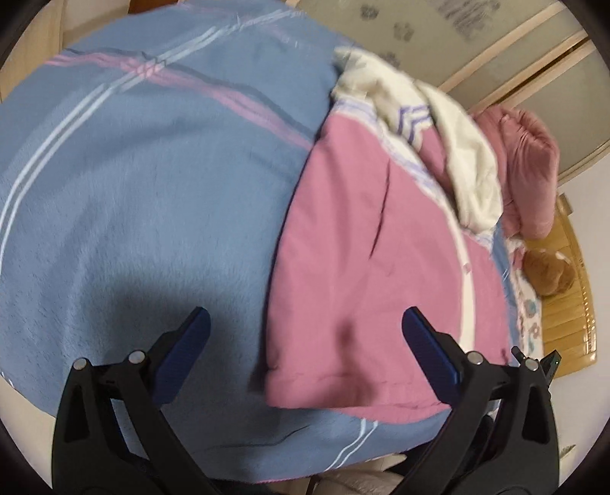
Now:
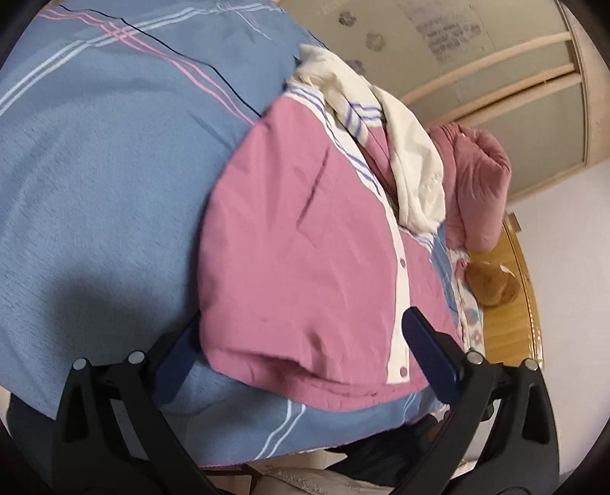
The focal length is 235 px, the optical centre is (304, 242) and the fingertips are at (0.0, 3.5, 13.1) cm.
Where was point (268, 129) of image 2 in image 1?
[326, 155]
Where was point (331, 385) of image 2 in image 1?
[398, 402]
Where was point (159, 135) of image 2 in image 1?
[217, 182]
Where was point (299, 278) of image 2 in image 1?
[374, 311]
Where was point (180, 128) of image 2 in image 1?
[237, 169]
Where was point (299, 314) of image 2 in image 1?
[370, 348]
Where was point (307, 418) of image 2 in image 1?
[377, 432]
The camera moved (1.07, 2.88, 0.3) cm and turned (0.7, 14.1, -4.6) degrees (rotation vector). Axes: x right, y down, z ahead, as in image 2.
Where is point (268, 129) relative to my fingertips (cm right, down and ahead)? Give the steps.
Match in image 1: (326, 155)
Lens distortion: too large to triangulate
Depth ~ 19.6 cm
Right of the camera ~ -3.4 cm
Down from the camera ~ -10.4 cm
Offset = (right, down, depth) - fingertips = (-3.4, -10.4, 19.6) - (0.0, 3.5, 13.1) = (-3.4, -13.9, 6.5) cm
Would the fingertips close on that exact spot? no
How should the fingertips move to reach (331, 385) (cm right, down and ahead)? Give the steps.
Match in image 1: (398, 402)
Lens distortion: too large to triangulate
Depth ~ 16.7 cm
Right of the camera ~ 2.2 cm
Down from the camera ~ 11.9 cm
Offset = (right, down, depth) - fingertips = (2.2, 11.9, 16.7) - (0.0, 3.5, 13.1) = (2.2, 8.4, 3.6) cm
Would the fingertips close on that exact spot? no
